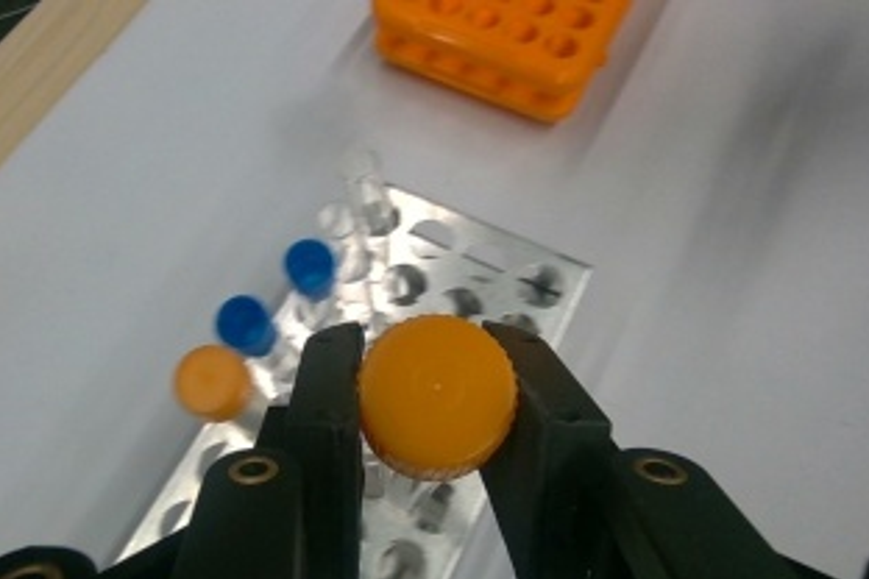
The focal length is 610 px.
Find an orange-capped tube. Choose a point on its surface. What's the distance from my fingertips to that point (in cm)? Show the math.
Where the fingertips would meet: at (420, 368), depth ≈ 11.2 cm
Orange-capped tube: at (435, 382), depth ≈ 8.5 cm
Ahead = object depth − fingertip depth = 8.5 − 11.2 = -2.7 cm
Right of the fingertips ≈ 0.0 cm
Down from the fingertips ≈ 0.0 cm
Distance = √(ahead² + right² + down²) = √((-2.7)² + 0.0² + 0.0²) = 2.7 cm
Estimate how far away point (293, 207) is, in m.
0.339
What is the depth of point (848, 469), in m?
0.272
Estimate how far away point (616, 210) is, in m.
0.328
